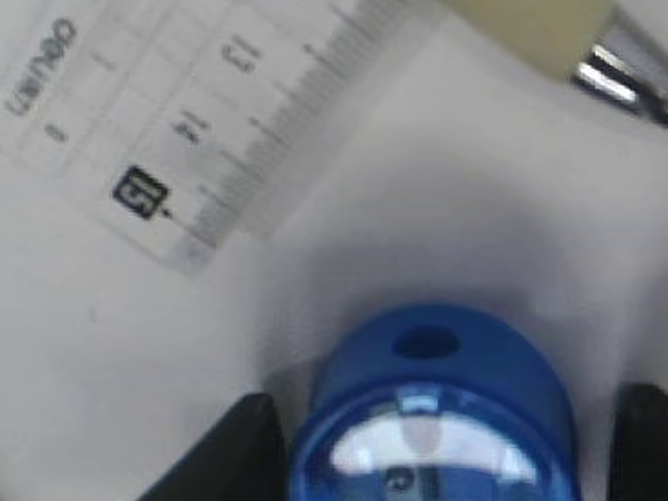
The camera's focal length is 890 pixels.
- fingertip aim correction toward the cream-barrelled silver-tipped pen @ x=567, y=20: 12 mm right; 55 mm up.
